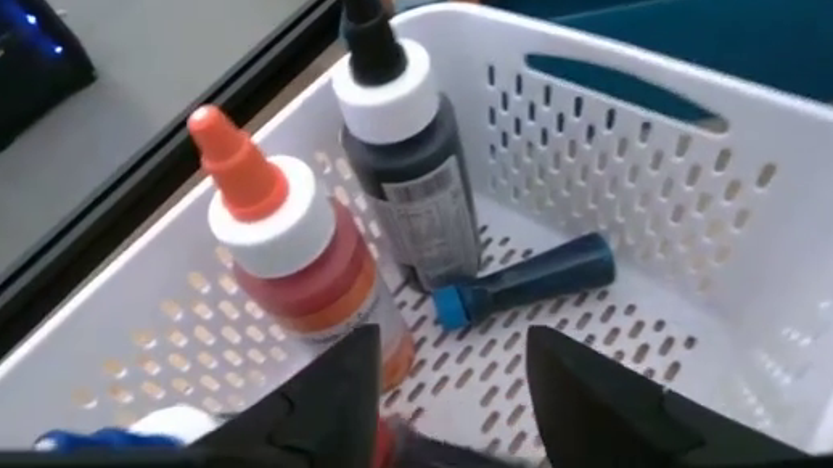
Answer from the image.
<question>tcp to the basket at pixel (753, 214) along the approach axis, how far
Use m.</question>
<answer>About 0.045 metres, forward only.</answer>
